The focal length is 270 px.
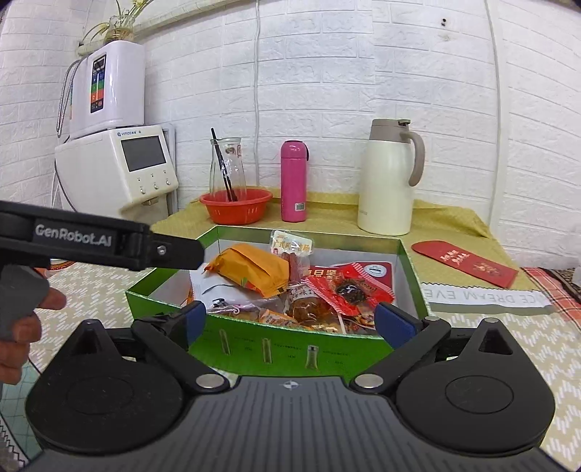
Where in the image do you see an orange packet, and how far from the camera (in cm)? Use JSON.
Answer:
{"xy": [254, 267], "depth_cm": 25.2}

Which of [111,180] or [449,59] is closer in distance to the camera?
[449,59]

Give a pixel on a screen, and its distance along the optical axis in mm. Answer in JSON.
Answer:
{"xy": [144, 152], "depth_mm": 674}

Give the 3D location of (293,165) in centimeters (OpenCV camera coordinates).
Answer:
(0.4, -16.6, 62.3)

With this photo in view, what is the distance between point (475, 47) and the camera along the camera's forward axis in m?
0.45

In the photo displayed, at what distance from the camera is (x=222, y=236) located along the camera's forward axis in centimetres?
41.0

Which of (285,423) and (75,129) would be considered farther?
(75,129)

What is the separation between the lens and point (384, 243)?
0.36 m

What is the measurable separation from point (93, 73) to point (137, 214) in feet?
1.57

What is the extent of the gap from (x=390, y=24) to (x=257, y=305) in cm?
72.4

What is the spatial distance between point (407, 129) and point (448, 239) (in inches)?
10.31

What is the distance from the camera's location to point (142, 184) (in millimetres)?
657

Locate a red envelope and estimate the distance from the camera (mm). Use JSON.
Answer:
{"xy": [465, 263], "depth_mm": 420}

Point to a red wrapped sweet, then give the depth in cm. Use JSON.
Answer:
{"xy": [345, 291], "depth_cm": 26.2}

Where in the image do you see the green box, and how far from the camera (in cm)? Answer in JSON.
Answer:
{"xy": [291, 349], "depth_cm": 19.2}

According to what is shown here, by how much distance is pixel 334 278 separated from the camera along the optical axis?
11.36 inches

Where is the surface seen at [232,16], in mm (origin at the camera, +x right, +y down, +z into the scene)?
(-177, -657, 595)

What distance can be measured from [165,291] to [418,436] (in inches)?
11.78

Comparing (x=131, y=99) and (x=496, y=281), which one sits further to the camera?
(x=131, y=99)

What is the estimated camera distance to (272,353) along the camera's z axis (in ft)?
0.65

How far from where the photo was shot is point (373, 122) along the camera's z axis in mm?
547

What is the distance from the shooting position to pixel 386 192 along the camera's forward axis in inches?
21.69
